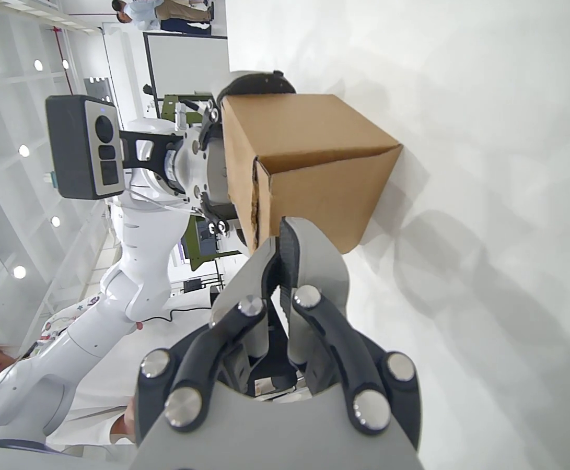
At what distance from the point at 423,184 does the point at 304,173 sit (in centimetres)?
6.2

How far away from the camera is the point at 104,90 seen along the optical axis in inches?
209.00

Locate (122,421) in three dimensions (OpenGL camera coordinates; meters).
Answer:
(-0.470, -0.537, -0.675)

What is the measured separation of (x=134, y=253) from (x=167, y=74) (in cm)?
129.3

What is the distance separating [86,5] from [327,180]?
696.1cm

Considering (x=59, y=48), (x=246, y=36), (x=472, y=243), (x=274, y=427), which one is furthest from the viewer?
(x=59, y=48)

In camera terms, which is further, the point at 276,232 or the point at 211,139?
the point at 211,139

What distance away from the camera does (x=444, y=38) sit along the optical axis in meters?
0.10

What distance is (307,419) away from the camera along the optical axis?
0.180ft

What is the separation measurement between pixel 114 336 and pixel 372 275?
0.52 m

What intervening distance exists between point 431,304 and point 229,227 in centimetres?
15.7

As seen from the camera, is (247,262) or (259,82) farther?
(259,82)

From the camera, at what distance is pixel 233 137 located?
5.79 inches

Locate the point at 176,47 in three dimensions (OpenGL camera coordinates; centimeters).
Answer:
(-55.0, 94.7, -119.4)

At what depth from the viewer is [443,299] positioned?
0.12 metres

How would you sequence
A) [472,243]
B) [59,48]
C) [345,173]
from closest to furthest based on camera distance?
[472,243] → [345,173] → [59,48]

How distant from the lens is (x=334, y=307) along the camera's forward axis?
0.08m

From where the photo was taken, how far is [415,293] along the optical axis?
0.14 m

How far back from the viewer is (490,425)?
0.11 meters

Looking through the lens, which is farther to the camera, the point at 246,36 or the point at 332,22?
the point at 246,36

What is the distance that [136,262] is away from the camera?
1.357 ft

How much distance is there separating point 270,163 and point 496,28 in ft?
0.33

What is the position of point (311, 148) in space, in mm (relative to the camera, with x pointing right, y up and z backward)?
(12, 43, -121)
